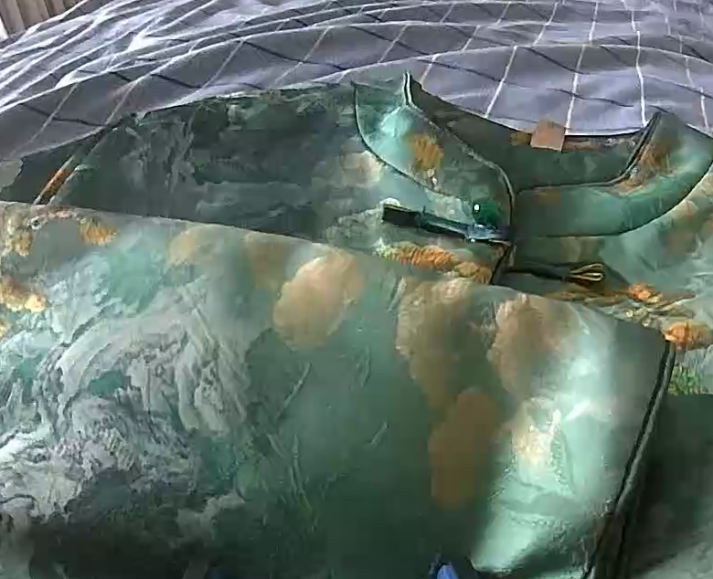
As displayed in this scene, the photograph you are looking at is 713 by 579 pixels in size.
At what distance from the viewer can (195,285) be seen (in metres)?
0.15

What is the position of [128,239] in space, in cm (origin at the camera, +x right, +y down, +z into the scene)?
(-7.1, -1.8, 16.9)

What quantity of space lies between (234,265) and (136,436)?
0.05 metres

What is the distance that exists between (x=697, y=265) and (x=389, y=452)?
0.14 m

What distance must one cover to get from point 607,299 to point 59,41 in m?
0.86

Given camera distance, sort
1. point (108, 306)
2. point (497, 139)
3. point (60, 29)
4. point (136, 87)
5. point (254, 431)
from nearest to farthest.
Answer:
point (254, 431) → point (108, 306) → point (497, 139) → point (136, 87) → point (60, 29)

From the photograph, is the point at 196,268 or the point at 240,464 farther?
the point at 196,268

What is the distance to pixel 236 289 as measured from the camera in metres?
0.15

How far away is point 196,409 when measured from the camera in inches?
5.13

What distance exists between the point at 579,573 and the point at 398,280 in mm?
80

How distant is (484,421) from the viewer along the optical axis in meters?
0.12

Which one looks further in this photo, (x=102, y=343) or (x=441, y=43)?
(x=441, y=43)

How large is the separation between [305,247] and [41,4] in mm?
2368

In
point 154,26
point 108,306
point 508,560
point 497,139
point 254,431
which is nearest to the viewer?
point 508,560

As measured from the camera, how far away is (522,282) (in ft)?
0.58

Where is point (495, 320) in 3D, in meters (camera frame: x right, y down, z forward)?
(0.033, 0.006, 0.131)

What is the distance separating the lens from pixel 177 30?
593 mm

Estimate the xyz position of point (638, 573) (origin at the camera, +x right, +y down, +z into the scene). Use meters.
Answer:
(0.063, 0.058, 0.101)

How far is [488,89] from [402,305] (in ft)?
0.91

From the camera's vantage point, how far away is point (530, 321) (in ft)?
0.43

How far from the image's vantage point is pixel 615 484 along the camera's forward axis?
0.345 feet

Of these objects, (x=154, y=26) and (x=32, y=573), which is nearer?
(x=32, y=573)

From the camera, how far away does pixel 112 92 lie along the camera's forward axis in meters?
0.38
